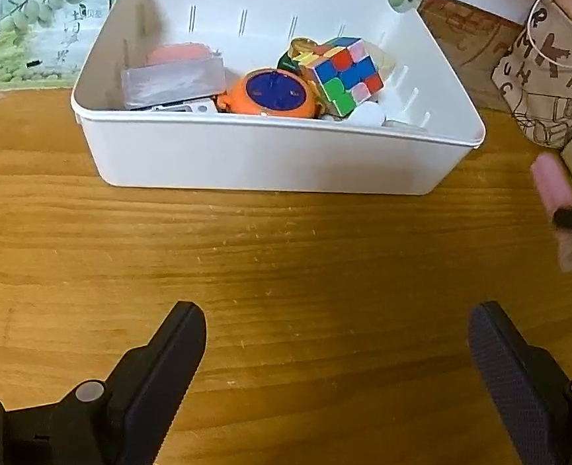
Prompt: Work out how far the colour cube at (346, 75) is from the camera's viewpoint.
Response: 13.2 inches

Prompt: Judging from the image, how far is the colour cube at (346, 75) from the white bin at (266, 155)?
Response: 4.7 inches

Prompt: Let me know the depth of the point at (48, 110).
Response: 12.8 inches

